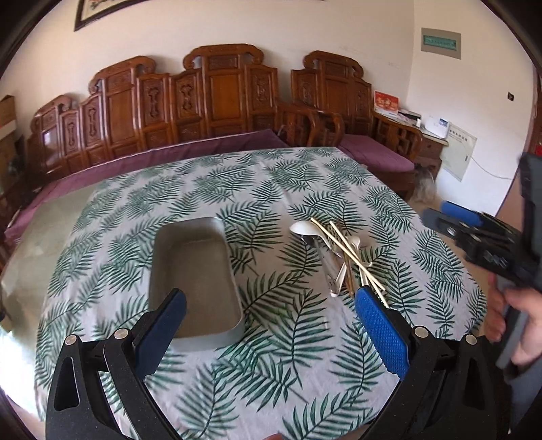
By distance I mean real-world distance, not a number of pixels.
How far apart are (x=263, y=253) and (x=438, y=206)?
186.8 cm

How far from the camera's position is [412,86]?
128.4 centimetres

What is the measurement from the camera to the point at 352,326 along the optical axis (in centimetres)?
26.6

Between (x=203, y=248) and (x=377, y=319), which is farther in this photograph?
(x=203, y=248)

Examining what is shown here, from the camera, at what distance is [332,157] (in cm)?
72.0

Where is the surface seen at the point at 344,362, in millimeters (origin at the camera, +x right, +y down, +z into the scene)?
(98, 177, 226)

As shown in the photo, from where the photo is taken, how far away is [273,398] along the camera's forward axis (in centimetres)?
19.2

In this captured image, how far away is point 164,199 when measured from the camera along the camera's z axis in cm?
48.5

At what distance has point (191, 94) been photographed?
1.033 metres

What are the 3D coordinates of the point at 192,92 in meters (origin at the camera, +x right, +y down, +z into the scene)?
(-0.489, -0.867, 1.029)

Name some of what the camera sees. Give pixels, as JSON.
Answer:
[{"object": "empty rectangular grey metal tray", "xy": [234, 288]}]

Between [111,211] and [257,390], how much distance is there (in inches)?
21.30

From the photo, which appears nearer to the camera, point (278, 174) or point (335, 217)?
point (335, 217)

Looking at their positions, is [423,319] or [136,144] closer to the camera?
[423,319]

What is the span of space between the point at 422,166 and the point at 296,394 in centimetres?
182.2

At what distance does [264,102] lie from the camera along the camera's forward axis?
118.2cm

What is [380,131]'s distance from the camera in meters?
1.333

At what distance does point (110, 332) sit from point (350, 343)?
363 mm
